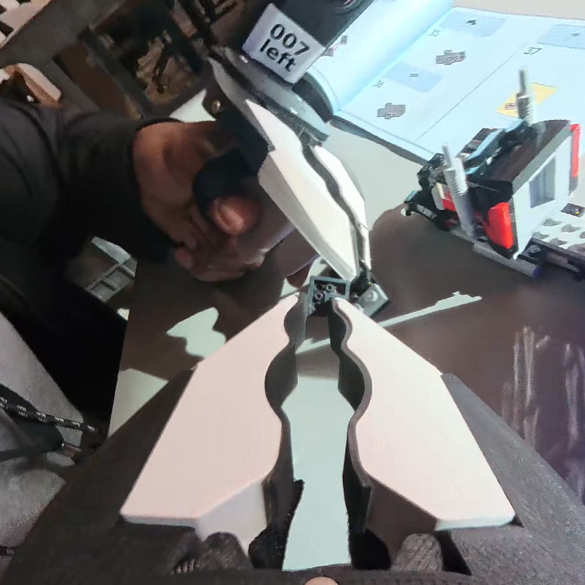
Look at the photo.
Answer this for the image: the point at (40, 153) closer to the camera than the open instruction booklet seen at (485, 59)? Reply YES or NO.
=> NO
How far does the camera sit from the point at (367, 75)? Tell me briefly.
=> That's 33.4 centimetres.
If I'm looking through this camera, how far away is the point at (184, 235)? Tell me briefly.
=> Around 25.1 centimetres.
Estimate the camera's range to the point at (473, 57). Tell me briefly.
=> Somewhere near 28.7 centimetres.
Estimate the real-world distance between the open instruction booklet seen at (485, 59) and the point at (539, 2). Tell me briefly.
=> About 5.8 centimetres, straight-line.
Tell me if the point at (34, 180) is nearer to the camera than 70 centimetres. Reply YES or NO.
=> YES
Let me know the depth of the point at (321, 415). Tell me briefly.
=> Roughly 19.0 centimetres.
What's the spatial distance between the point at (321, 415) and the point at (34, 180)? Tell me briefly.
=> 36.2 centimetres
